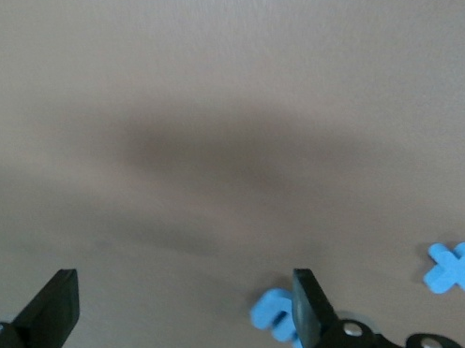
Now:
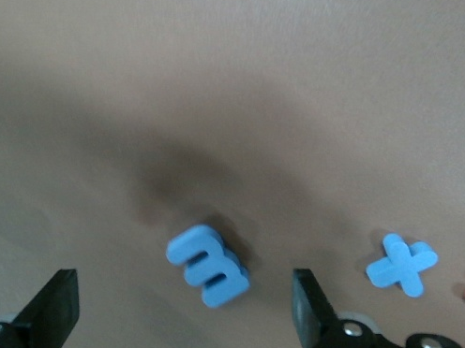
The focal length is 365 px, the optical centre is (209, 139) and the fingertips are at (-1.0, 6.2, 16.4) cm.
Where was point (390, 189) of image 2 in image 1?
[425, 195]
